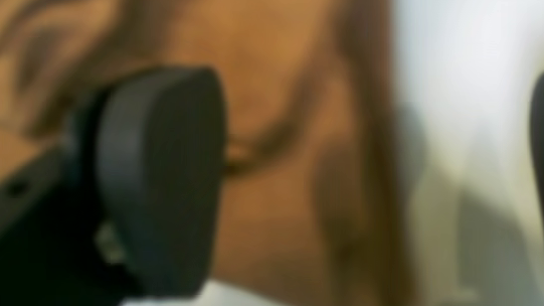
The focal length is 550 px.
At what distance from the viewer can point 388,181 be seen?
0.17 m

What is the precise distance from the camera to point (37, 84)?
200 mm

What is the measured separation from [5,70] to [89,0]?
0.04m

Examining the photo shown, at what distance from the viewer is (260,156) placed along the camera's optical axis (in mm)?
179

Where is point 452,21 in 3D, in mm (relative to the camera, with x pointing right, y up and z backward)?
(52, 38, -150)

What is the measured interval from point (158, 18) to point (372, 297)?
4.54 inches

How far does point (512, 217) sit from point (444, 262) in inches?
1.04

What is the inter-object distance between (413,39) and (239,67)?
55 mm

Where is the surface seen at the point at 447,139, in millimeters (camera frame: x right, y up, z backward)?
(53, 4, -160)

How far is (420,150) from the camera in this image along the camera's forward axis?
0.540 feet

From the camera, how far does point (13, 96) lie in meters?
0.20

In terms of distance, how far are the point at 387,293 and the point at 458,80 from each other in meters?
0.07

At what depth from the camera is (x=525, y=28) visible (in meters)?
0.14

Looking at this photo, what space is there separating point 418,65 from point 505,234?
0.06 meters

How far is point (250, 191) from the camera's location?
0.604 feet

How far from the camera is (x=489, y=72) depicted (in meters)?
0.15

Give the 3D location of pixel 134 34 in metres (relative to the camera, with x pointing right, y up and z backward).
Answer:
(-0.043, 0.039, -0.189)

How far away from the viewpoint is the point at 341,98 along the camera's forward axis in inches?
6.53
